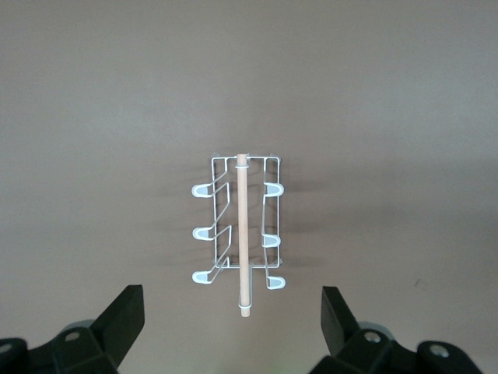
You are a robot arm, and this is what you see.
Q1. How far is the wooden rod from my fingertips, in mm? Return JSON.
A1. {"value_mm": 282}

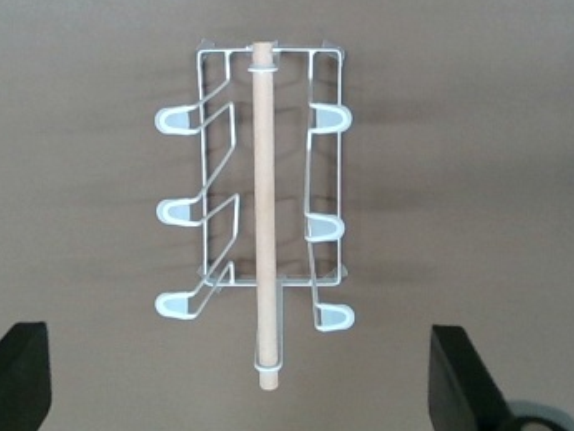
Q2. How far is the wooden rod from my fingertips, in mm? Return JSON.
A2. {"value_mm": 282}

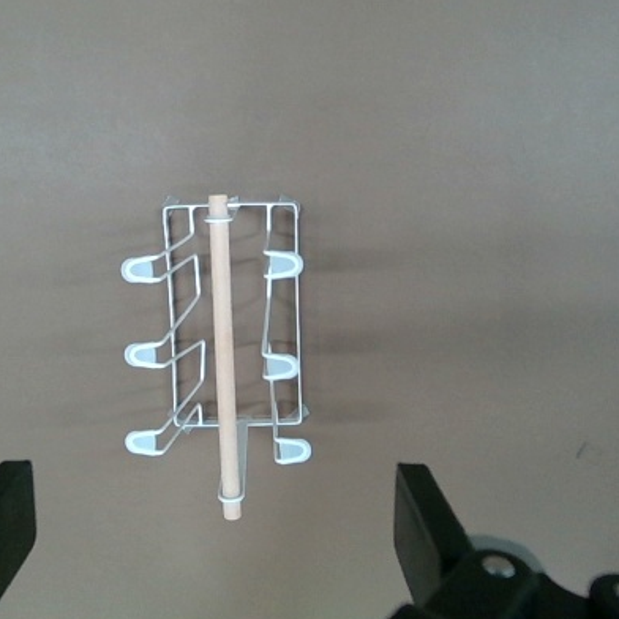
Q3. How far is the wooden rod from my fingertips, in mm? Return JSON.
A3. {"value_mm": 295}

